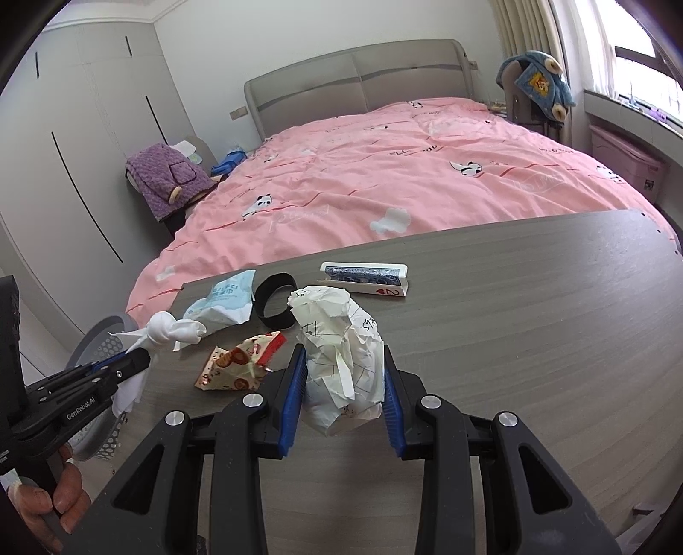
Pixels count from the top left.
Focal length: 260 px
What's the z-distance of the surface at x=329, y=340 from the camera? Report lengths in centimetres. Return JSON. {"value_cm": 10.4}
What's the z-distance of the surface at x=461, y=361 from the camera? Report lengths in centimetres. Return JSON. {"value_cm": 17.2}
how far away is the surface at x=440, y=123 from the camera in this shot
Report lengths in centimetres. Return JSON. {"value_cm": 99.8}
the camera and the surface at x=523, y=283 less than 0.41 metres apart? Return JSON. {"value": true}
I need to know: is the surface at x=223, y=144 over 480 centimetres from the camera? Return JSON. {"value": false}
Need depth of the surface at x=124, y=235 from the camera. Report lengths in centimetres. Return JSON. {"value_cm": 117.2}
